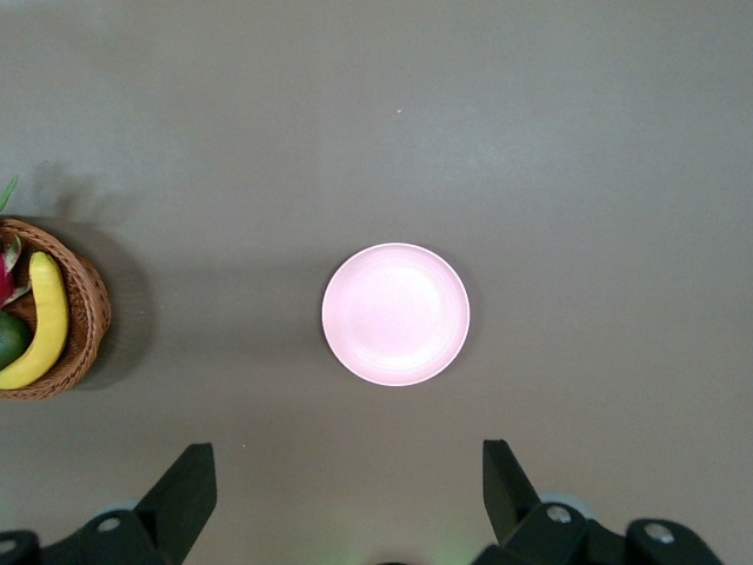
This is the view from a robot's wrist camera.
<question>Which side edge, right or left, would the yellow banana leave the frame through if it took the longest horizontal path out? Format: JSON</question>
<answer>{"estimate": "right"}</answer>
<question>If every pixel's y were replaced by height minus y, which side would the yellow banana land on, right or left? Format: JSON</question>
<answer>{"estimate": "left"}</answer>
